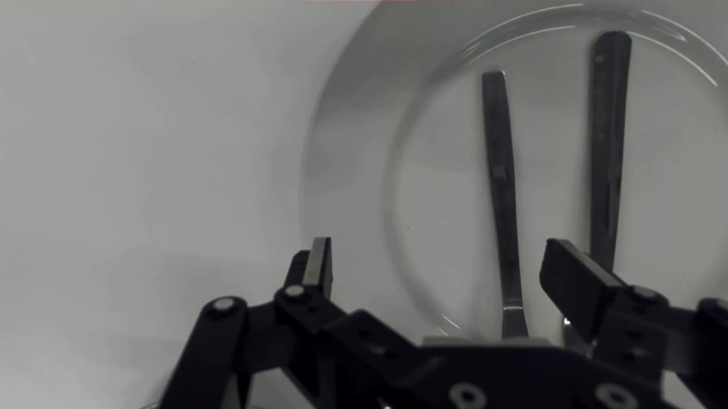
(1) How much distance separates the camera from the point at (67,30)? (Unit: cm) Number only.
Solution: 21.3
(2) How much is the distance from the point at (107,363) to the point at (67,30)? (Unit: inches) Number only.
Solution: 7.7
